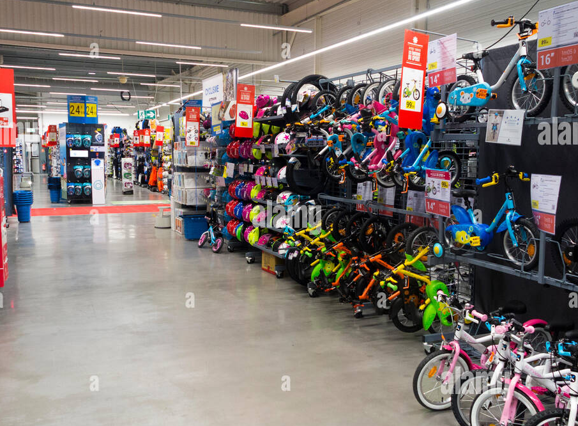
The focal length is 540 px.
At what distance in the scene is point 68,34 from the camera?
14991 mm

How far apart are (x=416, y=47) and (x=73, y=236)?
8.99 metres

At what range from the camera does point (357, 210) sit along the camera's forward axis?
6.73 metres

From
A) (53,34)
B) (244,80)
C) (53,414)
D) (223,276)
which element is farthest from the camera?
(244,80)

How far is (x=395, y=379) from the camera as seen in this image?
14.1ft

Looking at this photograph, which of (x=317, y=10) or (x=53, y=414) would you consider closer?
(x=53, y=414)

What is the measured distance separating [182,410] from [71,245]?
760 centimetres

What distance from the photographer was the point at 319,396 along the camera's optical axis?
396cm

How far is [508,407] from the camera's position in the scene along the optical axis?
3102 mm

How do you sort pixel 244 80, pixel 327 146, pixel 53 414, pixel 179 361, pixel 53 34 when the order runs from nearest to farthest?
pixel 53 414, pixel 179 361, pixel 327 146, pixel 53 34, pixel 244 80

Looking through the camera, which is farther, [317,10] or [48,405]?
[317,10]

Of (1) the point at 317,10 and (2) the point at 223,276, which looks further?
(1) the point at 317,10

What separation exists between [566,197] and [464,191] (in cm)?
82

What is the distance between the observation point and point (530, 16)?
389 inches

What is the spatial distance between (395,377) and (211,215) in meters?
7.15

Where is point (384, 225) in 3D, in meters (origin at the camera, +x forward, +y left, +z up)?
(6.27, -1.11, -0.15)

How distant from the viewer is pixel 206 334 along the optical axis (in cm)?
534

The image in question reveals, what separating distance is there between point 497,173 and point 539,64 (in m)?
1.26

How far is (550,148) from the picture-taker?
4313mm

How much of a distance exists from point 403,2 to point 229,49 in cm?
637

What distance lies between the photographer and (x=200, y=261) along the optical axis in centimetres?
911

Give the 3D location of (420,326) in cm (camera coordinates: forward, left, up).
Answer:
(536, -132, -114)

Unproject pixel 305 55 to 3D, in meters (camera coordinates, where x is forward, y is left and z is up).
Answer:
(15.36, -0.46, 4.34)
